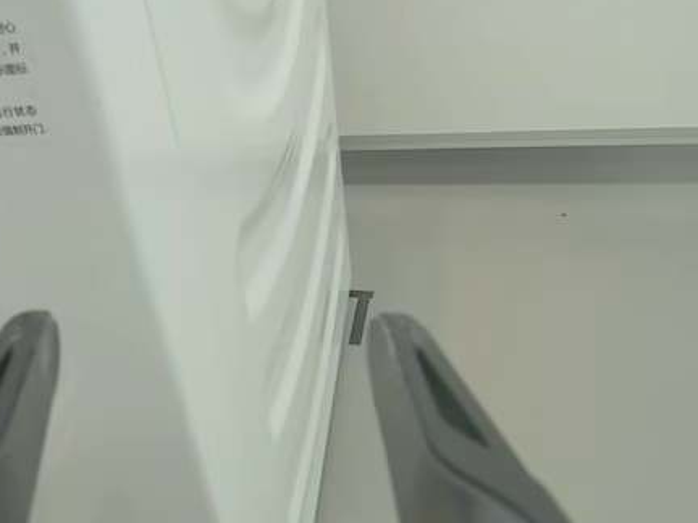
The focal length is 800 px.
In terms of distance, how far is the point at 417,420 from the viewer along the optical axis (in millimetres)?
96

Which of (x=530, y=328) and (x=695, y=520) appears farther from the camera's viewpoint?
(x=530, y=328)

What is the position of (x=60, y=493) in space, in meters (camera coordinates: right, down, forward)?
(-0.139, 0.111, 0.357)

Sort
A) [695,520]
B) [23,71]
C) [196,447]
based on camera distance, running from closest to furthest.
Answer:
[23,71] → [196,447] → [695,520]

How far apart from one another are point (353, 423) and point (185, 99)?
46.1 centimetres

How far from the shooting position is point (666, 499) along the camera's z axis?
65.3 centimetres

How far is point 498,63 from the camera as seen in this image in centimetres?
90.5

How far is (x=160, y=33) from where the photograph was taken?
286 millimetres

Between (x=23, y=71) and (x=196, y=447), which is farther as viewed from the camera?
(x=196, y=447)

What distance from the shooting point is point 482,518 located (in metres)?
0.081

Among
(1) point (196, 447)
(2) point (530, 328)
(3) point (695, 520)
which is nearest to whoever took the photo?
(1) point (196, 447)

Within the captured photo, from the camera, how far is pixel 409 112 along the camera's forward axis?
94.3cm

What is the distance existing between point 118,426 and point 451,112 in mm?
691

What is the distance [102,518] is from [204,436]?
0.275 ft

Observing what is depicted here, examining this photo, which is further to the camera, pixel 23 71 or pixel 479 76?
pixel 479 76

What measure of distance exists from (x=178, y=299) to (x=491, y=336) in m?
0.553

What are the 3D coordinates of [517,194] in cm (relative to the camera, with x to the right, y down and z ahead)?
(19.1, -8.1, 101.4)

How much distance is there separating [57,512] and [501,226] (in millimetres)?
688

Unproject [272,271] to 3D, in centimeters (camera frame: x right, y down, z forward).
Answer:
(-4.7, 0.4, 46.8)

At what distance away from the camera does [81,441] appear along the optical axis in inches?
13.03

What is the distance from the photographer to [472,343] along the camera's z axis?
80.6cm

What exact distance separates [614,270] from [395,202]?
267 mm

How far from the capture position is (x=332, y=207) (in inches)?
28.73
